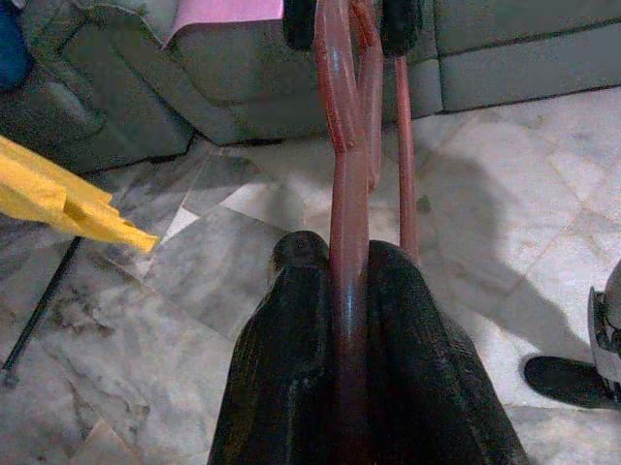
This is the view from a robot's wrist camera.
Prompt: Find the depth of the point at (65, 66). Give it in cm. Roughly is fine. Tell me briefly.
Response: The distance between the lens and the point at (65, 66) is 98 cm.

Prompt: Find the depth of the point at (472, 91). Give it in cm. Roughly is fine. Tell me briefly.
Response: The distance between the lens and the point at (472, 91) is 90 cm.

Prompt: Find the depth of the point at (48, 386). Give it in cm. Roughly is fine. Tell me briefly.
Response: The distance between the lens and the point at (48, 386) is 101 cm.

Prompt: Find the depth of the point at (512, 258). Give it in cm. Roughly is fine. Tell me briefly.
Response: The distance between the lens and the point at (512, 258) is 77 cm.

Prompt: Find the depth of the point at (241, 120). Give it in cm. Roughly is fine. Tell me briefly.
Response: The distance between the lens and the point at (241, 120) is 107 cm.

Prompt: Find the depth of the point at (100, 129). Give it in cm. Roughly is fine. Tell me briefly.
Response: The distance between the lens and the point at (100, 129) is 115 cm.

